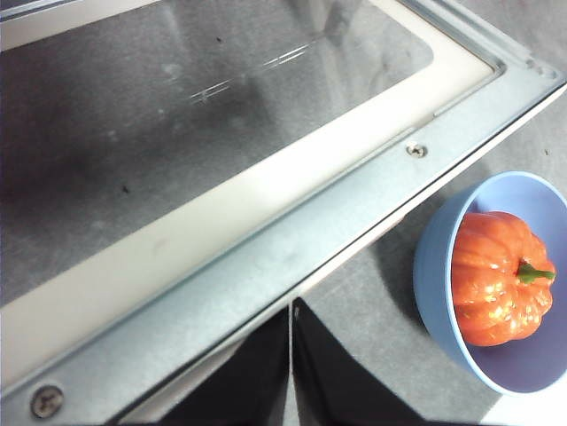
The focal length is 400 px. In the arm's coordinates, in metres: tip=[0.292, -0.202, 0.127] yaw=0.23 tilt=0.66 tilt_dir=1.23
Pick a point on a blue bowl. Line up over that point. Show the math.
Blue bowl: pixel (524, 366)
Where the gripper would land: (216, 301)
Gap right in the picture ≈ 0.198 m
Gap up in the picture ≈ -0.044 m
Picture right, in the arm's axes = (cos(yaw), sin(yaw)) = (cos(0.23), sin(0.23)) = (0.974, 0.228)
Picture up, in the arm's axes = (-sin(yaw), cos(yaw)) = (-0.228, 0.974)
Move = gap right × picture right + gap up × picture up = 0.198 × (0.974, 0.228) + (-0.044) × (-0.228, 0.974) = (0.203, 0.002) m
Goal = tip + move = (0.292, -0.202) + (0.203, 0.002) = (0.495, -0.200) m
Length of the move = √(0.203² + 0.002²) = 0.203 m
Lined up already (within 0.02 m)? 0.203 ≥ 0.02, so no
